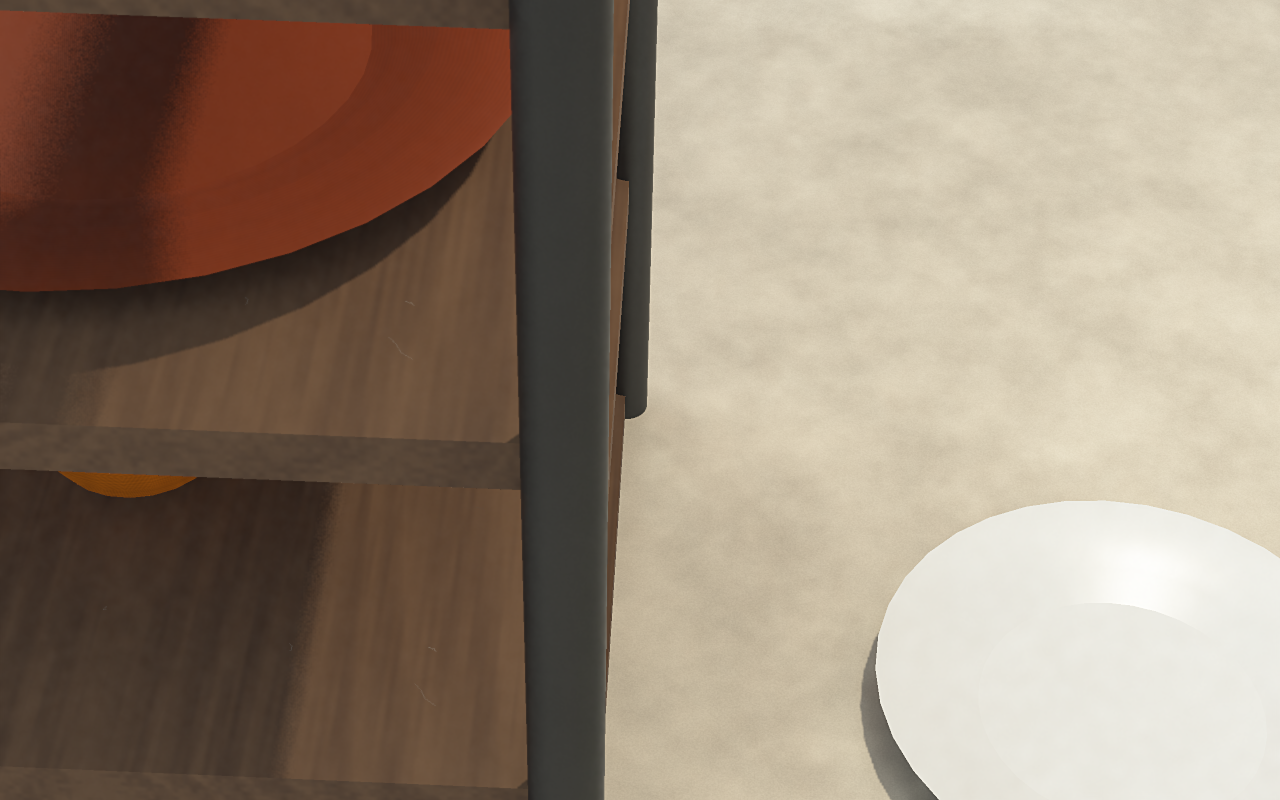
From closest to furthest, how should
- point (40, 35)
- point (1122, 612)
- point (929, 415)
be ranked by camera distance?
1. point (40, 35)
2. point (1122, 612)
3. point (929, 415)

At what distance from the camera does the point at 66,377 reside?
58.4 cm

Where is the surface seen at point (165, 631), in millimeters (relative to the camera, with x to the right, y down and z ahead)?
(-142, 69, 703)

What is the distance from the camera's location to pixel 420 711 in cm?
68.2

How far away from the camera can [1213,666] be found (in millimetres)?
1072

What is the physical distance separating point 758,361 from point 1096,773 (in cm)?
30.2

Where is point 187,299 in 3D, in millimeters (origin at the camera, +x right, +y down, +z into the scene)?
(-117, -26, 606)

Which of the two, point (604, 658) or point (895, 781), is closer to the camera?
point (604, 658)

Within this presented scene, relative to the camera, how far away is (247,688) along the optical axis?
27.05 inches

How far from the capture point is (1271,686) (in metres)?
1.061

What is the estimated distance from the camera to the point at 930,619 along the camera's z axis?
1074mm

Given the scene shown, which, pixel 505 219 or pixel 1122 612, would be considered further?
pixel 1122 612

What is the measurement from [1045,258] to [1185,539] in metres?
0.233

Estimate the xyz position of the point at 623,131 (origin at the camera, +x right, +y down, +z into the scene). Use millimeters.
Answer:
(-7, -122, 1067)

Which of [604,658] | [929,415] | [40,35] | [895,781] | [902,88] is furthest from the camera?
[902,88]

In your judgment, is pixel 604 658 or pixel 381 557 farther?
pixel 381 557

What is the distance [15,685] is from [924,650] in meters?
0.488

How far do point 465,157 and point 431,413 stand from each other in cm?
8.2

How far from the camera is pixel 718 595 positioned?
1.104 meters

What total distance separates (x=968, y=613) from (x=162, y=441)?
0.583 meters

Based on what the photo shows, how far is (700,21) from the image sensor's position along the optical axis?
1.450 metres

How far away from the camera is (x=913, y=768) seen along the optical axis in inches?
39.44

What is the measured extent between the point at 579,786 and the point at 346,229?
0.166 m
